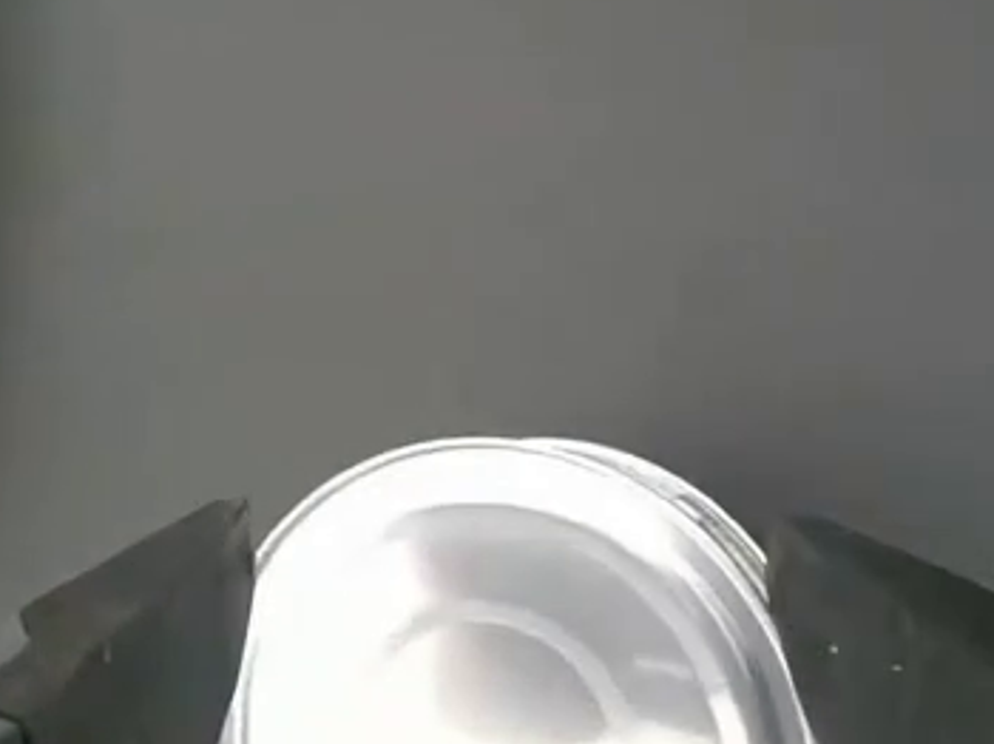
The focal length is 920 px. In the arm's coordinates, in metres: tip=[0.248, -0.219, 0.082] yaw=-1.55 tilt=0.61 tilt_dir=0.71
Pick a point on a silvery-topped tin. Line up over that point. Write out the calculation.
Silvery-topped tin: pixel (504, 646)
Where the gripper would land: (589, 523)
Error right in the image: about -0.014 m
Error up in the image: about -0.020 m
Image right, in the arm's axes = (cos(yaw), sin(yaw)) = (cos(-1.55), sin(-1.55)) = (0.021, -1.000)
Image up, in the arm's axes = (-sin(yaw), cos(yaw)) = (1.000, 0.021)
Move = error right * image right + error up * image up = -0.014 * (0.021, -1.000) + (-0.020) * (1.000, 0.021) = (-0.020, 0.014) m
Goal = tip + move = (0.248, -0.219) + (-0.020, 0.014) = (0.228, -0.205) m
Length of the move = sqrt((-0.020)^2 + 0.014^2) = 0.024 m
Lined up before moving (within 0.02 m)? 0.024 >= 0.02, so no
